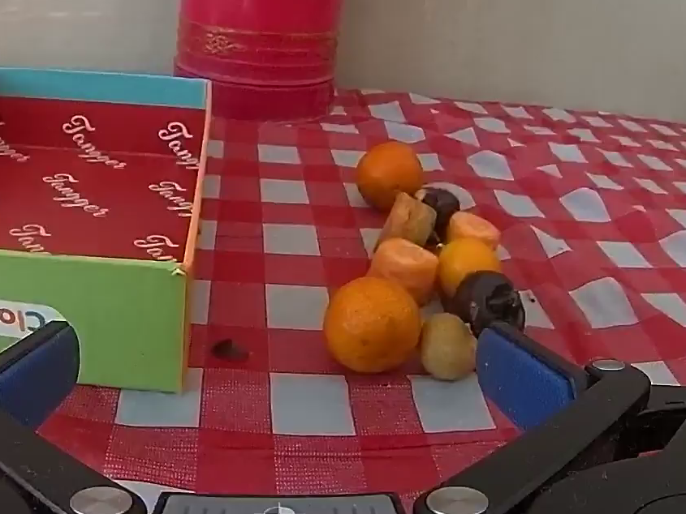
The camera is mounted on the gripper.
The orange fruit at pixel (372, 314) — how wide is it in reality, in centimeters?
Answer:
around 3.8 cm
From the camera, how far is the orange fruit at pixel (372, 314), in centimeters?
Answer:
around 22.5 cm
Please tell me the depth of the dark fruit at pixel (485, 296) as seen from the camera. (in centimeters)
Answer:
around 24.5 cm
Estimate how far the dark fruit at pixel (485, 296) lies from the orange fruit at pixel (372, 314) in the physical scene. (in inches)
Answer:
around 2.2 in
